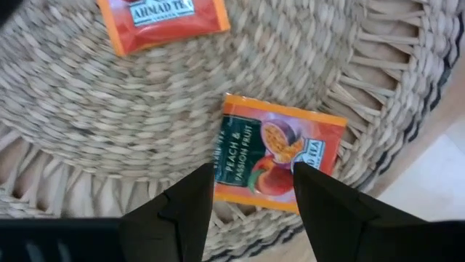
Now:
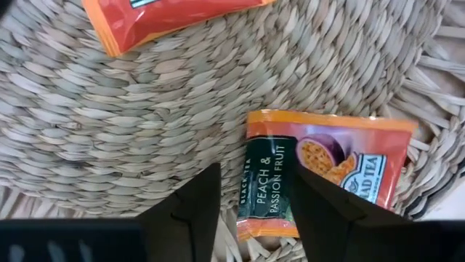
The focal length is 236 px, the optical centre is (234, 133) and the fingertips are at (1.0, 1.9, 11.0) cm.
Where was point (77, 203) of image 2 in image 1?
[78, 162]
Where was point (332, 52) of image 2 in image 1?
[272, 67]
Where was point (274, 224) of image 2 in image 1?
[238, 191]
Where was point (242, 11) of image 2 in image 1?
[209, 34]
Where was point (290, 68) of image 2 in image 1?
[241, 76]
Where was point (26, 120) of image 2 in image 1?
[54, 95]
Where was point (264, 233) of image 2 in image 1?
[229, 198]
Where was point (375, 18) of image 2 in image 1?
[304, 46]
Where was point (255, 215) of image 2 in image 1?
[223, 181]
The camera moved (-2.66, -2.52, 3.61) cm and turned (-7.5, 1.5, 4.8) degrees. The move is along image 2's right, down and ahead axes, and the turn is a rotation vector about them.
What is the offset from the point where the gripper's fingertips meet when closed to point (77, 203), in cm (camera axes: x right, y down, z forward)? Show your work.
In image 1: (78, 162)
Lens distortion: small
With the camera's turn undone = (78, 162) rotated by (7.5, -1.5, -4.8) degrees = (72, 144)
Disparity in y = 144 - 203 = -59 px
Pixels from centre = 144 - 133 = 11 px
Depth = (focal length * move down - pixels from centre * move ahead) / disparity = (236 * (-2.52) - 11 * 3.61) / (-59) = (-594.72 - 39.71) / (-59) = -634.43 / (-59) = 10.8 cm
Right of the camera = (x - centre x) * depth / focal length = (77 - 234) * 10.8 / 236 = -7.2 cm
Down from the camera = (y - centre y) * depth / focal length = (203 - 133) * 10.8 / 236 = 3.2 cm
Offset = (right, down, depth) - fingertips = (-7.2, 3.2, 10.8) - (1.0, 1.9, 11.0) = (-8.2, 1.3, -0.2) cm
Between the fingers? no
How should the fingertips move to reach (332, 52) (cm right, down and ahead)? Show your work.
In image 1: (272, 67)
Lens distortion: small
With the camera's turn undone = (272, 67) rotated by (7.5, -1.5, -4.8) degrees = (260, 30)
Disparity in x = 260 - 332 = -72 px
Pixels from centre = 260 - 234 = 26 px
Depth = (focal length * move right - pixels from centre * move ahead) / disparity = (236 * (-2.66) - 26 * 3.61) / (-72) = (-627.76 - 93.86) / (-72) = -721.62 / (-72) = 10.0 cm
Right of the camera = (x - centre x) * depth / focal length = (332 - 234) * 10.0 / 236 = 4.2 cm
Down from the camera = (y - centre y) * depth / focal length = (52 - 133) * 10.0 / 236 = -3.4 cm
Offset = (right, down, depth) - fingertips = (4.2, -3.4, 10.0) - (1.0, 1.9, 11.0) = (3.2, -5.3, -1.0) cm
Between the fingers? no
